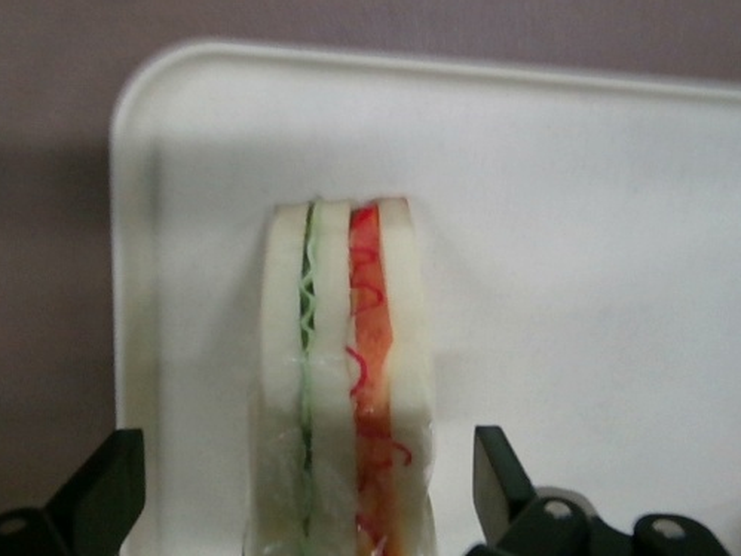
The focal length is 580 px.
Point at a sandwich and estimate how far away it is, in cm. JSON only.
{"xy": [346, 363], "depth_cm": 15.6}
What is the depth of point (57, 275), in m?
0.201
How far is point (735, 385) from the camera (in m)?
0.241
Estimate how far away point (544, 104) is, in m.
0.211
